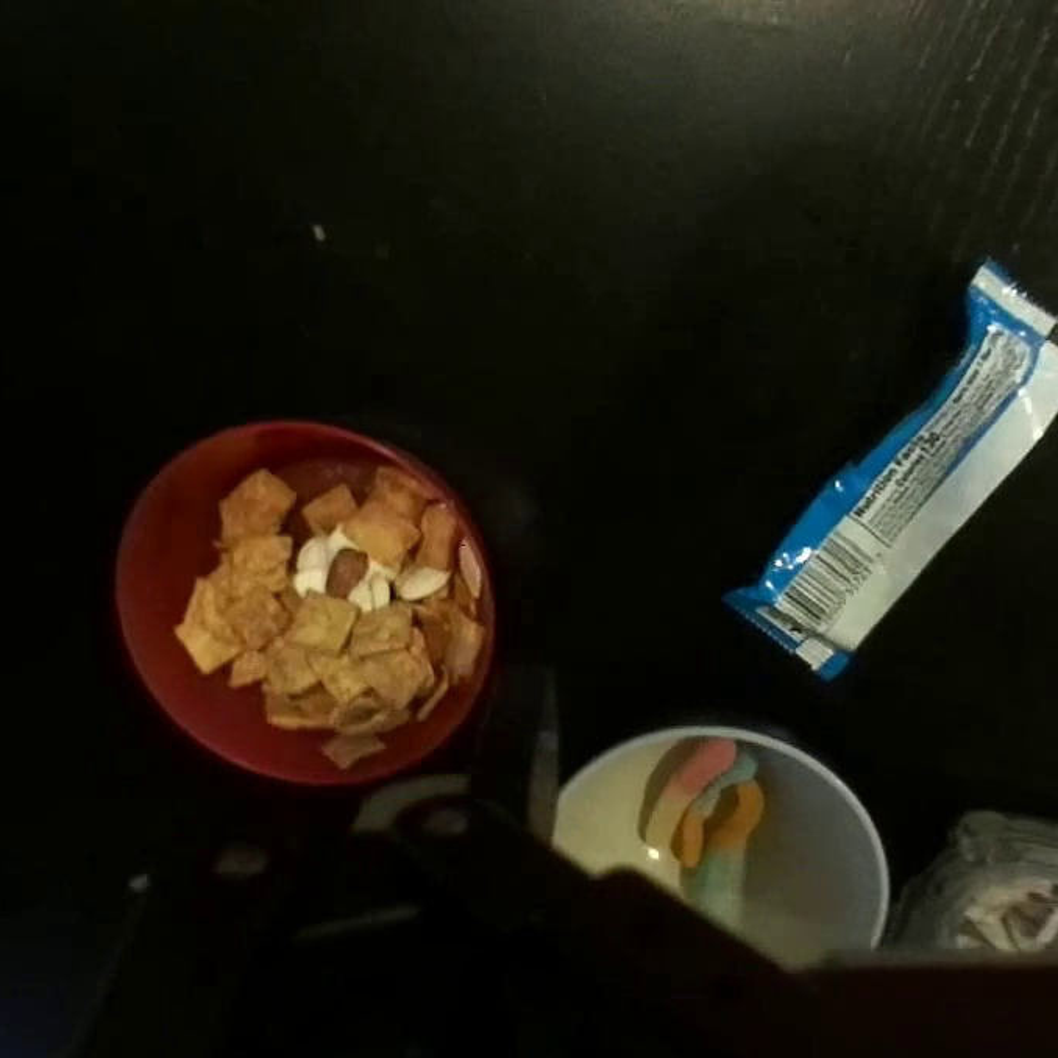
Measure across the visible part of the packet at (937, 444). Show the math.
Actual size ≈ 13.6 cm
Endpoints: (779, 643), (1045, 310)
Size in pixels = √((1045 - 779)² + (643 - 310)²) = 426 px
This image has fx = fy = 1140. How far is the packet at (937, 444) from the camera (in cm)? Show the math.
Depth = focal length · actual size / size in pixels = 1140 · 13.6 / 426 = 36.4 cm
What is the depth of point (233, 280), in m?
0.376
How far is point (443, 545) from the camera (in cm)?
37.0
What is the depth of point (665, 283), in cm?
36.9
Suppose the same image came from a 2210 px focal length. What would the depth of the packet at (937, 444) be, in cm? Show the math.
Depth = focal length · actual size / size in pixels = 2210 · 13.6 / 426 = 70.6 cm
